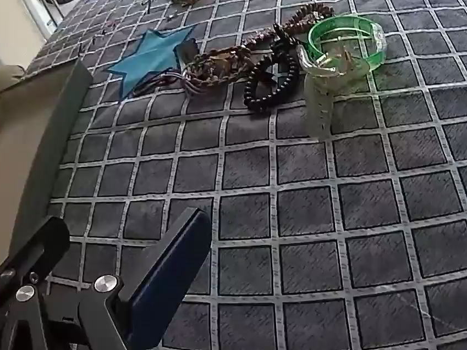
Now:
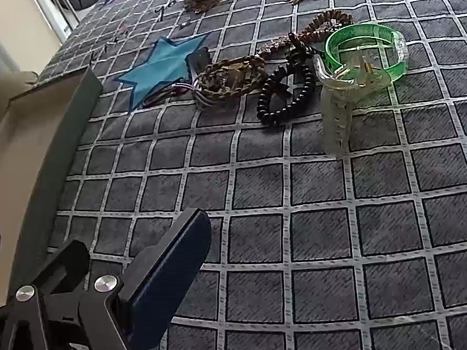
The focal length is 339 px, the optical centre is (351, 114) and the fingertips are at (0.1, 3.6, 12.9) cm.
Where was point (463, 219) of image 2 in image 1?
[438, 196]
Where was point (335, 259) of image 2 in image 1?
[319, 233]
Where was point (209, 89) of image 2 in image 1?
[198, 78]
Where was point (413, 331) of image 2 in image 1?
[394, 299]
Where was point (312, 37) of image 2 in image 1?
[295, 28]
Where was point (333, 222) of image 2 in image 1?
[317, 199]
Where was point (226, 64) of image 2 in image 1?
[214, 54]
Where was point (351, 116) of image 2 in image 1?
[333, 102]
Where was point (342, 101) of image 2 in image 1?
[324, 88]
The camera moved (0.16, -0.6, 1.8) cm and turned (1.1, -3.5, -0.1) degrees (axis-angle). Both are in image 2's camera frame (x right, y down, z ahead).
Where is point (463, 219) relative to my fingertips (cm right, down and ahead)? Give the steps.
Match in image 1: (438, 196)
Lens distortion: too large to triangulate
Depth ≈ 19.9 cm
Right of the camera ≈ 7.1 cm
Down from the camera ≈ 6.6 cm
From the fingertips = (right, down, depth) - fingertips = (7.1, 6.6, 19.9) - (0.1, 3.6, 12.9) = (7.0, 3.0, 7.0) cm
Would the fingertips close on that exact spot? no
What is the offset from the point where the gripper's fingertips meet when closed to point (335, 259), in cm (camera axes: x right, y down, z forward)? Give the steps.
Match in image 1: (319, 233)
Lens distortion: too large to triangulate
Depth ≈ 19.1 cm
Right of the camera ≈ -1.0 cm
Down from the camera ≈ 8.7 cm
From the fingertips = (right, down, depth) - fingertips = (-1.0, 8.7, 19.1) - (0.1, 3.6, 12.9) = (-1.1, 5.1, 6.2) cm
Would the fingertips close on that exact spot? no
